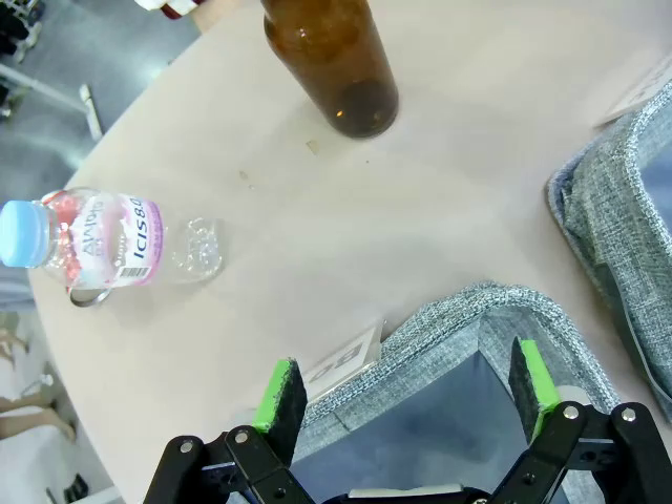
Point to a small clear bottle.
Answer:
[96, 245]

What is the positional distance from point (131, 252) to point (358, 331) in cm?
15.1

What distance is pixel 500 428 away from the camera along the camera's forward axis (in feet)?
0.688

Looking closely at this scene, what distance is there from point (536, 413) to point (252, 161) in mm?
258

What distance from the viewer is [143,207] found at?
0.667 feet

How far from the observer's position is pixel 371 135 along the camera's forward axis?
0.259 meters

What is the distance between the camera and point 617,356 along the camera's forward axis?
19.7 cm

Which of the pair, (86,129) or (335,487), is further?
(86,129)

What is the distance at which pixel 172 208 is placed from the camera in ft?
1.000

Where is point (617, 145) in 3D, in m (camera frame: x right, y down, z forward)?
(0.123, -0.049, 0.129)

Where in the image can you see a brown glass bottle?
(336,63)

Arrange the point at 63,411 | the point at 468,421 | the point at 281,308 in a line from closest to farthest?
1. the point at 468,421
2. the point at 281,308
3. the point at 63,411

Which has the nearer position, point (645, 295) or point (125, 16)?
point (645, 295)

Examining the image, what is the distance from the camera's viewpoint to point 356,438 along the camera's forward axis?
0.768ft

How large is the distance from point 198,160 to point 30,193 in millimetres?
2221

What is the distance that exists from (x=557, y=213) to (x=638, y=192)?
0.099 m

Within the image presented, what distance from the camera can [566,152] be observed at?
0.220 metres

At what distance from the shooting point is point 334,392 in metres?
0.163

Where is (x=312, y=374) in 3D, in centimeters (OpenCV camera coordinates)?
(-1.5, 7.5, 23.7)
